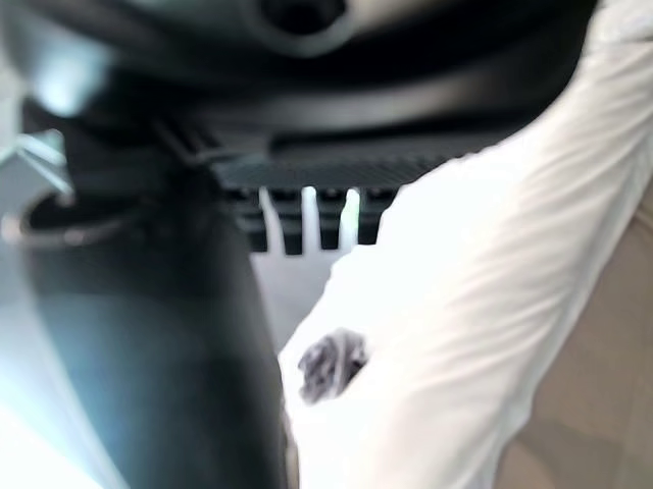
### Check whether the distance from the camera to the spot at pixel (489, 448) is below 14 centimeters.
Nope

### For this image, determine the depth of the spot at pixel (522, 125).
About 6.3 centimeters

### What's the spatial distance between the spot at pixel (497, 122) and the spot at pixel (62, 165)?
About 8.1 centimeters

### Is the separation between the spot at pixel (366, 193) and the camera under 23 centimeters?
Yep

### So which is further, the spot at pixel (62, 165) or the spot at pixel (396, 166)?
The spot at pixel (396, 166)

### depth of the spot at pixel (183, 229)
About 5.8 centimeters

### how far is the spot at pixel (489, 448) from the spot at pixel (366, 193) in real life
About 39.7 centimeters

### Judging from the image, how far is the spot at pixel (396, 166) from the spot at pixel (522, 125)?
About 2.9 centimeters

